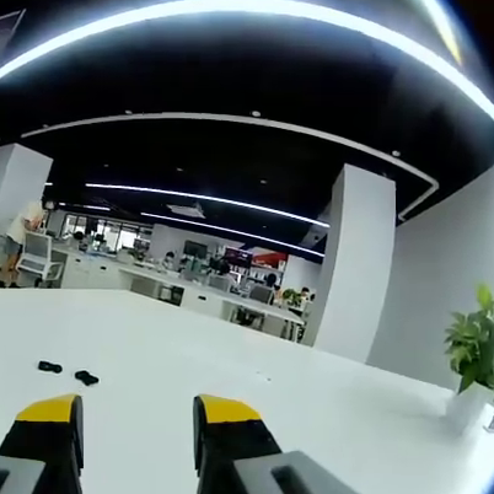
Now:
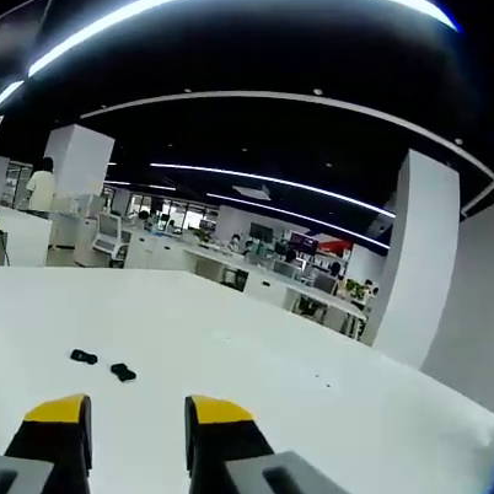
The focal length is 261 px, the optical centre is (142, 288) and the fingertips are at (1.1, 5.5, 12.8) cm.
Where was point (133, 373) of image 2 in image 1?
[96, 378]
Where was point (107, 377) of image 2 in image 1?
[73, 383]
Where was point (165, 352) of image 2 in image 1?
[120, 359]
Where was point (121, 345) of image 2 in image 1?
[80, 356]
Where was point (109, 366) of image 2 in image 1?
[74, 374]
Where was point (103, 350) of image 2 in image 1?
[65, 359]
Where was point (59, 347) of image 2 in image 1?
[25, 359]
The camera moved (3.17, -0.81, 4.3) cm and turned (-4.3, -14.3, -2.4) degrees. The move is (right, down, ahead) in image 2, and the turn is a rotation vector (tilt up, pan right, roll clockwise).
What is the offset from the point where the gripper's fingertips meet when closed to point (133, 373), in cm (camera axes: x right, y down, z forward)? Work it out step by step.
Same point in image 1: (96, 378)
Lens distortion: too large to triangulate
Depth by eye ≈ 30.1 cm
Right of the camera ≈ -1.1 cm
Down from the camera ≈ 10.2 cm
Offset = (right, down, depth) − fingertips = (-1.1, 10.2, 30.1) − (1.1, 5.5, 12.8) = (-2.2, 4.7, 17.3) cm
Between the fingers? no
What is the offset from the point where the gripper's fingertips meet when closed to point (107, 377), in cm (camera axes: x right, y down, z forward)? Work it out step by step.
Same point in image 1: (73, 383)
Lens distortion: too large to triangulate
Depth by eye ≈ 29.1 cm
Right of the camera ≈ -4.1 cm
Down from the camera ≈ 10.5 cm
Offset = (right, down, depth) − fingertips = (-4.1, 10.5, 29.1) − (1.1, 5.5, 12.8) = (-5.2, 5.0, 16.3) cm
Between the fingers? no
